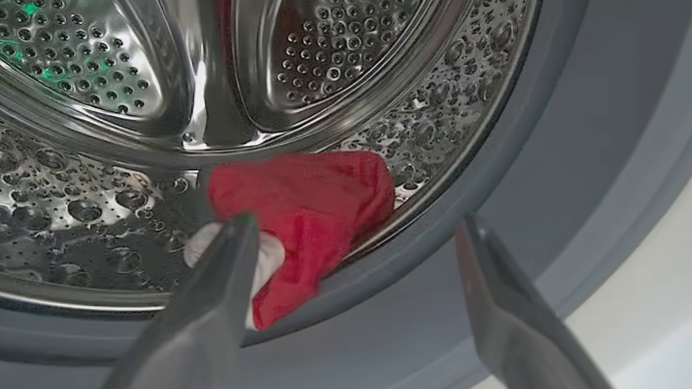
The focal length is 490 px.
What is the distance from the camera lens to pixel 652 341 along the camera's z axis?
0.565 ft

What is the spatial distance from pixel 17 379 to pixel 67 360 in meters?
0.018

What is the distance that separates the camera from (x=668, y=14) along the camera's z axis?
8.8cm

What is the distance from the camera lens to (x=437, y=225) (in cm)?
16.4

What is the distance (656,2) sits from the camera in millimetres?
90

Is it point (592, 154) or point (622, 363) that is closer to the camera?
point (592, 154)

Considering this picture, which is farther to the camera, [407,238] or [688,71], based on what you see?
[407,238]

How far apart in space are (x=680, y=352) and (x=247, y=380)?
0.153 m

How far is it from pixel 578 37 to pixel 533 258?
5.8 cm

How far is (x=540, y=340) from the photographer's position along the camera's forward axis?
70mm

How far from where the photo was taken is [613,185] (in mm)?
112

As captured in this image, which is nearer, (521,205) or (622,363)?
(521,205)

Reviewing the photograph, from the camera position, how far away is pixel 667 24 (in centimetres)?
8.9

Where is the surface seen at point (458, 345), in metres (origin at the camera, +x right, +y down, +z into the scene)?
(0.033, 0.045, 0.150)

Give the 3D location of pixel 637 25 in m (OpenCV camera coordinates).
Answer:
(0.060, -0.034, 0.095)

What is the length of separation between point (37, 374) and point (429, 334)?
145mm

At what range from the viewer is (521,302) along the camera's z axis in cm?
7.5

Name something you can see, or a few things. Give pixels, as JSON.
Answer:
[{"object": "drum", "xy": [25, 45]}]
